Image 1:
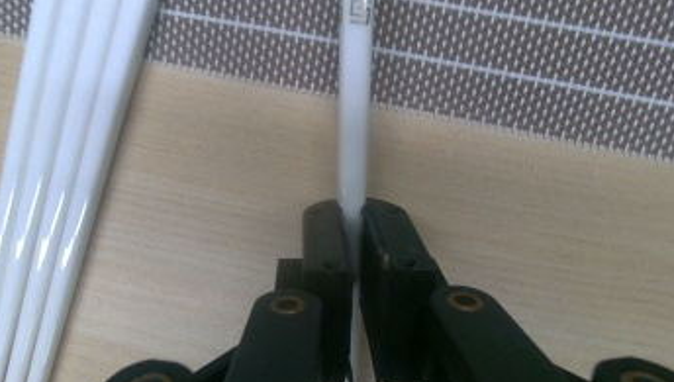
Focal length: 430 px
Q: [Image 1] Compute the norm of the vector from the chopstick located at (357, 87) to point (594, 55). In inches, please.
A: Roughly 2.2 inches.
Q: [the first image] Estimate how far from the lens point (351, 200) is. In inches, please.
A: Roughly 4.0 inches.
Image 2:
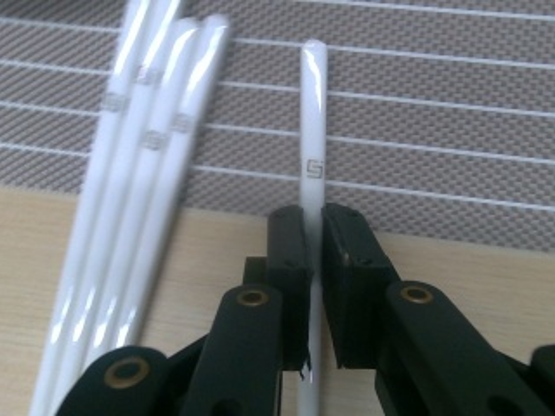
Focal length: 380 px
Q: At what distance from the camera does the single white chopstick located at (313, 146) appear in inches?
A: The single white chopstick located at (313, 146) sits about 4.3 inches away.
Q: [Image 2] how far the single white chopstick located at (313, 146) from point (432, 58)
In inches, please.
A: About 1.6 inches.
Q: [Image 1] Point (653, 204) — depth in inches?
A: It's roughly 4.4 inches from the lens.
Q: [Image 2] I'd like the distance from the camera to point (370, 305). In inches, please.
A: Depth: 2.9 inches.
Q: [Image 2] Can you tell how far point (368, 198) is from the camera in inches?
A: About 4.3 inches.
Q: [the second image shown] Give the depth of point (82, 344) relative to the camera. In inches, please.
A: 4.6 inches.
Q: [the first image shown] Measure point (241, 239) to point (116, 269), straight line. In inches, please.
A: About 1.6 inches apart.
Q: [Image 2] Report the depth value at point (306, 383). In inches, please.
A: Depth: 4.1 inches.
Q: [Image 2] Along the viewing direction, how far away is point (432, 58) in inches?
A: Its depth is about 4.1 inches.
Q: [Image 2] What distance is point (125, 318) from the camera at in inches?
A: Close to 4.5 inches.
